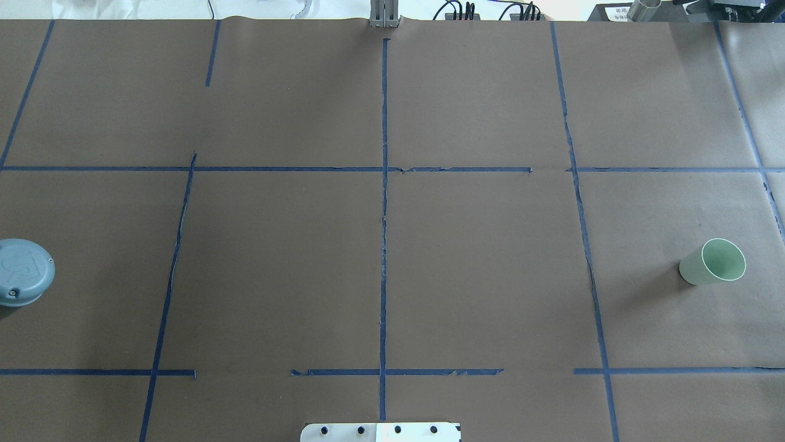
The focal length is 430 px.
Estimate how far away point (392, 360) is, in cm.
76.2
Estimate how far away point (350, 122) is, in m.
0.94
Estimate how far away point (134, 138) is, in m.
0.92
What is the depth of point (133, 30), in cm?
102.2
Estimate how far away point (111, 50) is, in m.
1.00
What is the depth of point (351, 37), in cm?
102.3
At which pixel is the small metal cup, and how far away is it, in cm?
(641, 10), 107.6 cm
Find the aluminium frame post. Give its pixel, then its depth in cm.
(383, 13), 99.0 cm
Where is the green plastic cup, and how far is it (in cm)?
(717, 259), 79.6 cm
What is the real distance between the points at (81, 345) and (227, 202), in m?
0.36
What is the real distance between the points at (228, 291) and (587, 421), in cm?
67.7
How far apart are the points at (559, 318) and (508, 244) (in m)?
0.17
